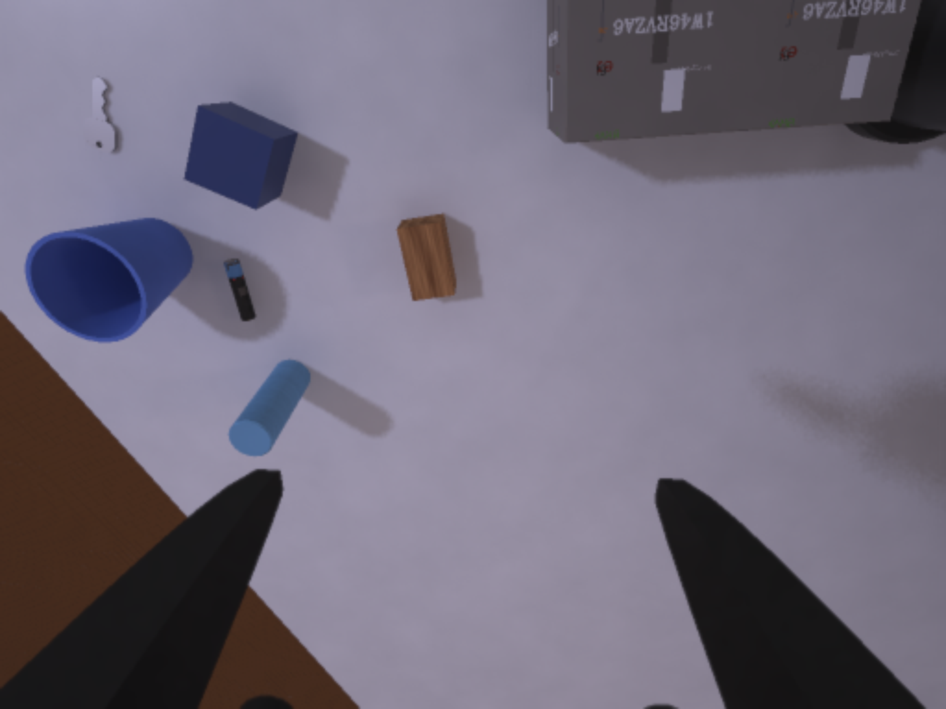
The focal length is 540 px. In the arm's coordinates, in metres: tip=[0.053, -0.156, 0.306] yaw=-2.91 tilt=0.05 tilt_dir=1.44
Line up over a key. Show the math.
Key: pixel (100, 120)
Going straight down, the gripper lands at: (483, 203)
Offset right in the image: about -0.241 m
Offset up in the image: about 0.046 m
Image right, in the arm's axes = (cos(yaw), sin(yaw)) = (cos(-2.91), sin(-2.91)) = (-0.973, -0.230)
Image up, in the arm's axes = (-sin(yaw), cos(yaw)) = (0.230, -0.973)
Move = offset right * image right + offset up * image up = -0.241 * (-0.973, -0.230) + 0.046 * (0.230, -0.973) = (0.245, 0.011) m
New position = tip + move = (0.053, -0.156) + (0.245, 0.011) = (0.298, -0.145) m
Distance to move = sqrt(0.245^2 + 0.011^2) = 0.245 m
Lined up before the move (within 0.02 m)? 0.245 >= 0.02, so no
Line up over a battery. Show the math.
Battery: pixel (239, 288)
Going straight down, the gripper lands at: (483, 203)
Offset right in the image: about -0.170 m
Offset up in the image: about -0.062 m
Image right, in the arm's axes = (cos(yaw), sin(yaw)) = (cos(-2.91), sin(-2.91)) = (-0.973, -0.230)
Image up, in the arm's axes = (-sin(yaw), cos(yaw)) = (0.230, -0.973)
Move = offset right * image right + offset up * image up = -0.170 * (-0.973, -0.230) + (-0.062) * (0.230, -0.973) = (0.151, 0.099) m
New position = tip + move = (0.053, -0.156) + (0.151, 0.099) = (0.204, -0.057) m
Distance to move = sqrt(0.151^2 + 0.099^2) = 0.181 m
Lined up before the move (within 0.02 m)? 0.181 >= 0.02, so no
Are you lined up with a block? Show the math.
Block: pixel (427, 257)
Going straight down, the gripper lands at: (483, 203)
Offset right in the image: about -0.035 m
Offset up in the image: about -0.031 m
Image right, in the arm's axes = (cos(yaw), sin(yaw)) = (cos(-2.91), sin(-2.91)) = (-0.973, -0.230)
Image up, in the arm's axes = (-sin(yaw), cos(yaw)) = (0.230, -0.973)
Move = offset right * image right + offset up * image up = -0.035 * (-0.973, -0.230) + (-0.031) * (0.230, -0.973) = (0.027, 0.038) m
New position = tip + move = (0.053, -0.156) + (0.027, 0.038) = (0.080, -0.118) m
Distance to move = sqrt(0.027^2 + 0.038^2) = 0.047 m
Lined up (within 0.02 m)? 0.047 >= 0.02, so no
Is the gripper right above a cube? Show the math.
Cube: pixel (239, 154)
Going straight down, the gripper lands at: (483, 203)
Offset right in the image: about -0.139 m
Offset up in the image: about 0.033 m
Image right, in the arm's axes = (cos(yaw), sin(yaw)) = (cos(-2.91), sin(-2.91)) = (-0.973, -0.230)
Image up, in the arm's axes = (-sin(yaw), cos(yaw)) = (0.230, -0.973)
Move = offset right * image right + offset up * image up = -0.139 * (-0.973, -0.230) + 0.033 * (0.230, -0.973) = (0.143, 0.000) m
New position = tip + move = (0.053, -0.156) + (0.143, 0.000) = (0.196, -0.156) m
Distance to move = sqrt(0.143^2 + 0.000^2) = 0.143 m
Lined up (within 0.02 m)? 0.143 >= 0.02, so no
